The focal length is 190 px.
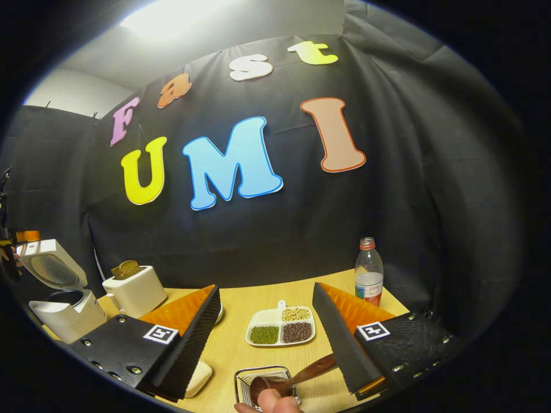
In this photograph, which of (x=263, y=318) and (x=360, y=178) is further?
(x=360, y=178)

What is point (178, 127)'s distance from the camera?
0.631m

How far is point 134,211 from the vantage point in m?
0.668

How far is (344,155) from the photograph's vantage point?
0.532 metres

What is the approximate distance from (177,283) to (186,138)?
2.294 ft

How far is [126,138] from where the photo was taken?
675 millimetres

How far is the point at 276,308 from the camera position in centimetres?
43.3

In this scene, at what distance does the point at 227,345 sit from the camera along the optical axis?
11.88 inches

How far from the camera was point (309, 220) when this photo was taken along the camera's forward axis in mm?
572

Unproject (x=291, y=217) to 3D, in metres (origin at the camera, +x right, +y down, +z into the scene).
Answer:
(0.052, 0.038, 0.577)

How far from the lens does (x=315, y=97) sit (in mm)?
533

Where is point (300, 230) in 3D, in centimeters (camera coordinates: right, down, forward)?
(8.0, 8.8, 58.0)

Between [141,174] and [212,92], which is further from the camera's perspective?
[141,174]

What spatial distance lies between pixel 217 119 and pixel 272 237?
530 mm

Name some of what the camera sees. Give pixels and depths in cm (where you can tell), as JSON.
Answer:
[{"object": "clear plastic bottle", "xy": [369, 272]}, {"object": "wooden table", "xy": [234, 344], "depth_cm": 30.4}, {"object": "wire chopstick holder", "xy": [246, 389]}, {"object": "white divided dish", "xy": [281, 327], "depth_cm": 34.8}, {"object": "wooden spoon", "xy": [291, 376]}, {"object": "white toaster", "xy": [135, 291], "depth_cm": 40.8}]

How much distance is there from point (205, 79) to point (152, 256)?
957 mm

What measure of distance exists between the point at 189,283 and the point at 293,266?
0.445 meters

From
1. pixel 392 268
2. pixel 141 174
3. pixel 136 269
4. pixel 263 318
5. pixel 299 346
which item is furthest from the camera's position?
pixel 141 174
